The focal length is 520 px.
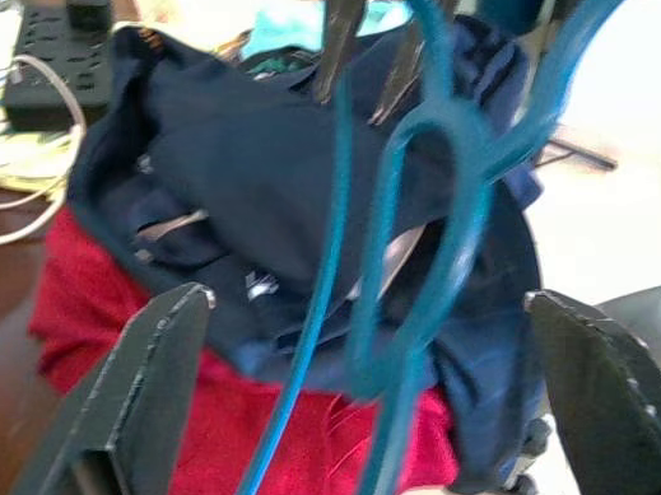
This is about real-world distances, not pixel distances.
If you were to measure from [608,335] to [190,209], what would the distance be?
255 millimetres

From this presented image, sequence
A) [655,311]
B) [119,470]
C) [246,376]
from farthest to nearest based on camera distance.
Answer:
[655,311]
[246,376]
[119,470]

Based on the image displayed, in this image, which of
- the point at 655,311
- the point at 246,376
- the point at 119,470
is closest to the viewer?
the point at 119,470

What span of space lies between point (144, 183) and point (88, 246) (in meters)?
0.053

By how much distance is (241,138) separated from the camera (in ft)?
0.998

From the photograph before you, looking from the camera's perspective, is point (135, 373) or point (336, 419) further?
point (336, 419)

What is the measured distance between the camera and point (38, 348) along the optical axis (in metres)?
0.350

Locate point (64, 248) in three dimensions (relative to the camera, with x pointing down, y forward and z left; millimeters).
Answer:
(1, 340, 174)

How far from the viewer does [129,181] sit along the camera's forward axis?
351 mm

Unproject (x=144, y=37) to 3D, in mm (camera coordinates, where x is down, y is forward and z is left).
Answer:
(-172, 418, 152)

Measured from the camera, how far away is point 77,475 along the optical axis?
0.063 m

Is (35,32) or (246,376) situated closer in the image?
(246,376)

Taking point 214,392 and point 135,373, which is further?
point 214,392

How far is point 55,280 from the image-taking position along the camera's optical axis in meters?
0.343

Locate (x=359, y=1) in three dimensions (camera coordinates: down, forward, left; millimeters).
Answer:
(-79, 164, -9)

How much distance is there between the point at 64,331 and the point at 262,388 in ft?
0.499

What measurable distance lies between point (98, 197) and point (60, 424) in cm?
31.2

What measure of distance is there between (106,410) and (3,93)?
1.555 ft

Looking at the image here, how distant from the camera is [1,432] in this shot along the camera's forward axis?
320 mm

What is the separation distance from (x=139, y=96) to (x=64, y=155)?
92 mm

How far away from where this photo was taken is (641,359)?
7.8cm

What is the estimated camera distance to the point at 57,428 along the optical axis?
67 millimetres

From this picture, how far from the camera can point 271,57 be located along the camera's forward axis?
0.520 m
